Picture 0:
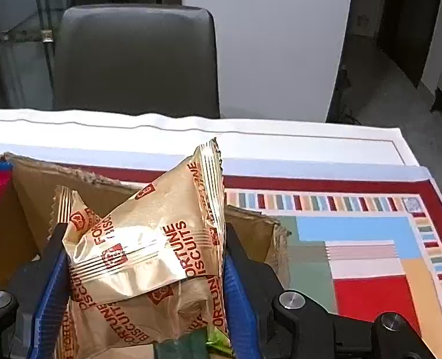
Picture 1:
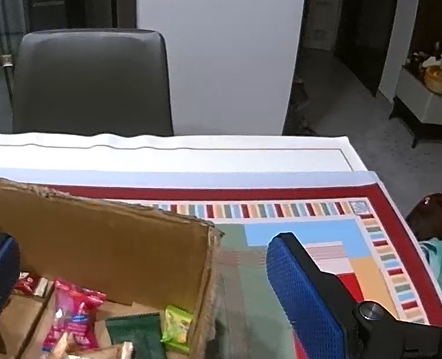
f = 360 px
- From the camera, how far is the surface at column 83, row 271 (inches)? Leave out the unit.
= 12.9
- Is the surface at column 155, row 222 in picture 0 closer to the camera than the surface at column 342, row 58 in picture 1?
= yes
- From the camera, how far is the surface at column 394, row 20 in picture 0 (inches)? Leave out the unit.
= 108.9
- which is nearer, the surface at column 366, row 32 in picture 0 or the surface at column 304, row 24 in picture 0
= surface at column 304, row 24 in picture 0
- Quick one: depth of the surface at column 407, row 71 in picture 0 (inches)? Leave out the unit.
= 101.3
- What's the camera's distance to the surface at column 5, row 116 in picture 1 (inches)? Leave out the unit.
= 57.5
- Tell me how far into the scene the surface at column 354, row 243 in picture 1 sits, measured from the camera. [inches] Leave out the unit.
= 18.5
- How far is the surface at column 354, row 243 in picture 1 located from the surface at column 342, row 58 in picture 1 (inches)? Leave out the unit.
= 123.9
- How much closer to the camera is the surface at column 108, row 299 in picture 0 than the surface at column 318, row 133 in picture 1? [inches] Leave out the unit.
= 78.7
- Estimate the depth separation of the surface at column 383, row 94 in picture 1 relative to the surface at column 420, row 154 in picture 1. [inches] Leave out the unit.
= 17.1
